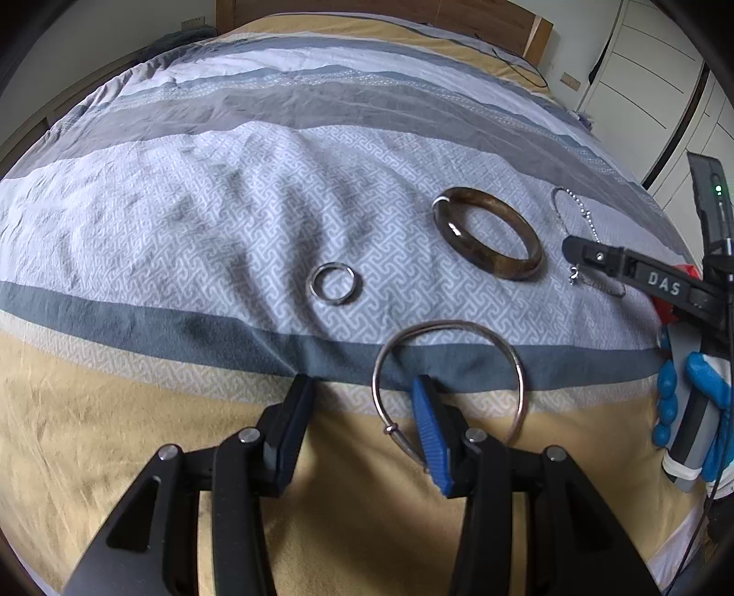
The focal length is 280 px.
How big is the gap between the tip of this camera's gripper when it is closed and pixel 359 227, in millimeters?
76

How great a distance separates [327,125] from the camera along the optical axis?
0.195 meters

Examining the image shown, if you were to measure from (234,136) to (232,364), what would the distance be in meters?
0.183

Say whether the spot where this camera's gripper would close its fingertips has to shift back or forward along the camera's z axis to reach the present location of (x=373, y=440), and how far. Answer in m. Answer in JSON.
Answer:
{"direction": "back", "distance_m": 0.040}

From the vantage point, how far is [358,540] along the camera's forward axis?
0.072 m

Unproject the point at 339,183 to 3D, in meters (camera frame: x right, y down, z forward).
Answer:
(-0.014, -0.072, 0.151)

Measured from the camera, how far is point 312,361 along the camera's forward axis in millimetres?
102

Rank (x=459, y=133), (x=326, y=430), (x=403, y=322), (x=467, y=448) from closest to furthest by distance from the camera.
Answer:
(x=467, y=448)
(x=326, y=430)
(x=403, y=322)
(x=459, y=133)

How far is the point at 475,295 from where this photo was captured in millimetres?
128

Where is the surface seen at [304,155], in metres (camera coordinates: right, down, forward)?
(-0.038, -0.099, 0.160)

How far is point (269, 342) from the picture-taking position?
0.335 ft

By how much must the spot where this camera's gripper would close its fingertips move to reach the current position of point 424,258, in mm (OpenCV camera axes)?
(30, -59, 4)

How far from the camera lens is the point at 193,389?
90mm

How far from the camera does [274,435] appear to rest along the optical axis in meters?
0.073

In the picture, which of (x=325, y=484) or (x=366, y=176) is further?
(x=366, y=176)

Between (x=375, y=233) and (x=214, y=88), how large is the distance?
14.32 inches

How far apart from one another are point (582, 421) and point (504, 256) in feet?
0.323

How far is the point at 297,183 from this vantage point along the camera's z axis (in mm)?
146

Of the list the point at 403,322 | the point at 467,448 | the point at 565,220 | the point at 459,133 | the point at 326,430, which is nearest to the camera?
the point at 467,448

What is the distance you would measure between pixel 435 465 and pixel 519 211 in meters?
0.185

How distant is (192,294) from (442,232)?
0.128 m

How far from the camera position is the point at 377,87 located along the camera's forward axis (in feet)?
0.876

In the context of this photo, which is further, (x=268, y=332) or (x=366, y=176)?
(x=366, y=176)

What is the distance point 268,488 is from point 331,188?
144mm

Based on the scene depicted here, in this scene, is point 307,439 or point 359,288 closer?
point 307,439

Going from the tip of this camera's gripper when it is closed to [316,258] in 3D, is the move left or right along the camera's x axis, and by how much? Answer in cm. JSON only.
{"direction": "left", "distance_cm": 2.1}

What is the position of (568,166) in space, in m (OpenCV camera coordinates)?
(0.271, -0.188, 0.263)
